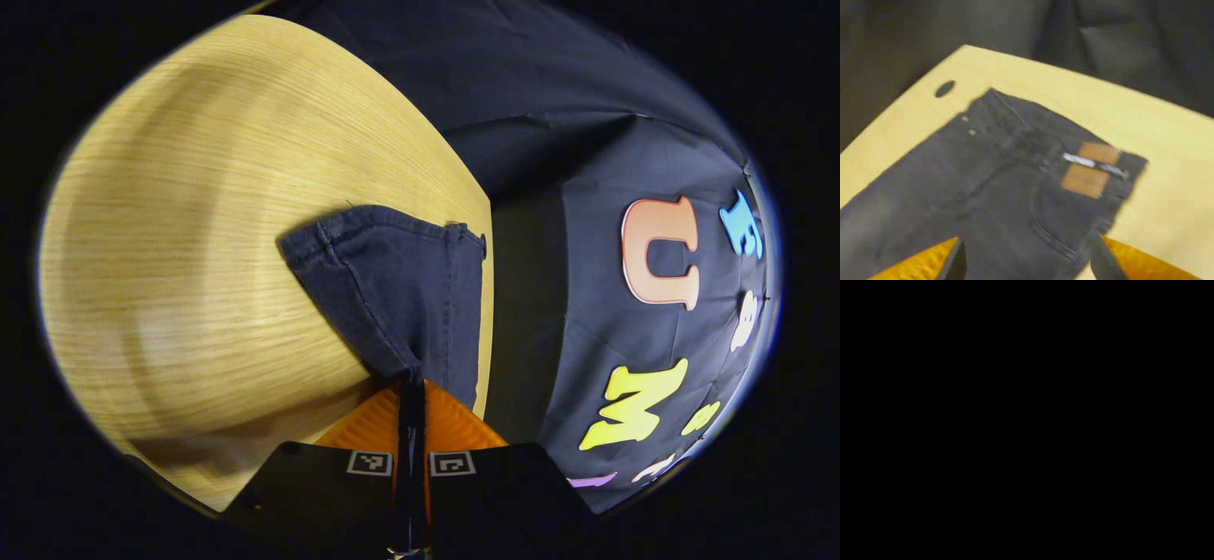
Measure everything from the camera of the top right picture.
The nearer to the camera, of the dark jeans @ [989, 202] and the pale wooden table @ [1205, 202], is the pale wooden table.
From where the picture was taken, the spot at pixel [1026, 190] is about 27.0cm away.
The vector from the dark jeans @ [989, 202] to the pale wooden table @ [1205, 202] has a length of 21.7cm.
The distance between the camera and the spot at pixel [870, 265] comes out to 27.6cm.
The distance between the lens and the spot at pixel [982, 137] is 35.0cm.
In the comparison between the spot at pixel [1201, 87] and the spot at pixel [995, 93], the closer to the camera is the spot at pixel [995, 93].
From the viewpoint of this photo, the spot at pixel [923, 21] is 53.6cm away.
